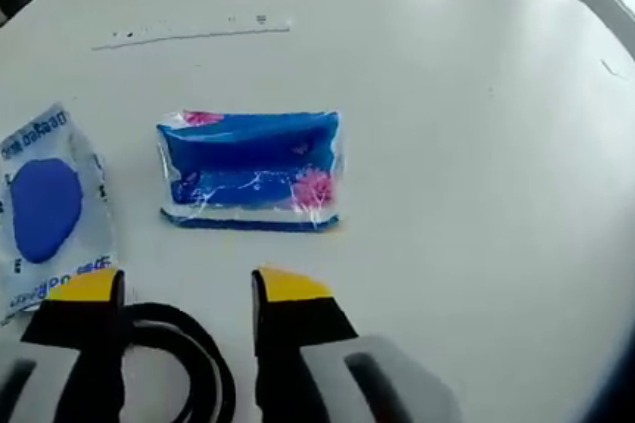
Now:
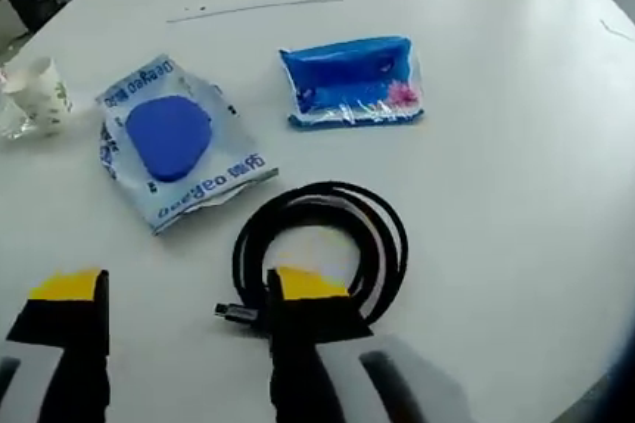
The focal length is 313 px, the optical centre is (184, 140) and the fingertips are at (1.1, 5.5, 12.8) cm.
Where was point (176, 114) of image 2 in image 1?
[53, 183]
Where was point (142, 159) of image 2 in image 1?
[14, 232]
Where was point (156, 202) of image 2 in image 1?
[16, 286]
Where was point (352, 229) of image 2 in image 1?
[187, 361]
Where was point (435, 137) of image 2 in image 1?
[353, 248]
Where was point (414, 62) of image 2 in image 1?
[339, 148]
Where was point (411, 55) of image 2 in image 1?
[337, 138]
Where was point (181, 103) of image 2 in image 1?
[62, 170]
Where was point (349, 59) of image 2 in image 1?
[250, 139]
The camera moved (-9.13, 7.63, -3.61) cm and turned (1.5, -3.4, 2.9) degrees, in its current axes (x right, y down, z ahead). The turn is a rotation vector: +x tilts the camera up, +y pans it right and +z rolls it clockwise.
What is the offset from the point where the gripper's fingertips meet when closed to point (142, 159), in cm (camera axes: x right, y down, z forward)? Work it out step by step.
Match in image 1: (14, 232)
Lens distortion: too large to triangulate
Estimated depth ≈ 28.0 cm
Right of the camera = (x - centre x) · depth / focal length = (142 - 184) · 28.0 / 313 = -3.8 cm
Down from the camera = (y - centre y) · depth / focal length = (159 - 140) · 28.0 / 313 = 1.7 cm
Offset = (right, down, depth) - fingertips = (-3.8, 1.7, 28.0) - (1.1, 5.5, 12.8) = (-4.9, -3.8, 15.2) cm
Would the fingertips close on that exact spot? no
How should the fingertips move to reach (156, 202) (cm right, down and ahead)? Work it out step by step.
Match in image 1: (16, 286)
Lens distortion: too large to triangulate
Estimated depth ≈ 24.0 cm
Right of the camera ≈ -2.2 cm
Down from the camera ≈ 4.9 cm
Offset = (right, down, depth) - fingertips = (-2.2, 4.9, 24.0) - (1.1, 5.5, 12.8) = (-3.3, -0.6, 11.2) cm
Would the fingertips close on that exact spot? no
